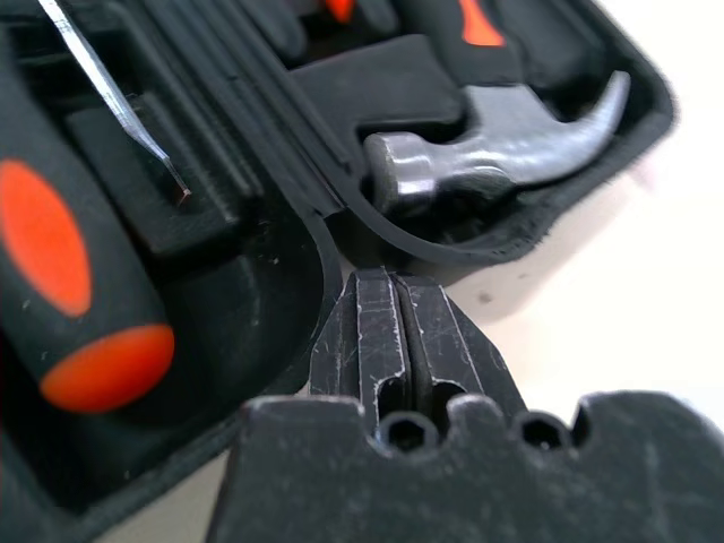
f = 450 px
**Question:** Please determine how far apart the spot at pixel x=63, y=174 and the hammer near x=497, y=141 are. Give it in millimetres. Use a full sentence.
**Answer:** The actual distance between the spot at pixel x=63, y=174 and the hammer near x=497, y=141 is close to 110 mm.

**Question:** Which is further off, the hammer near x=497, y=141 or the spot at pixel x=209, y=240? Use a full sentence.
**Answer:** When the hammer near x=497, y=141 and the spot at pixel x=209, y=240 are compared by camera distance, the farther is the hammer near x=497, y=141.

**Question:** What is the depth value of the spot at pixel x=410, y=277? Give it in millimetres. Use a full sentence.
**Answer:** Measured from the camera, the spot at pixel x=410, y=277 is 98 mm away.

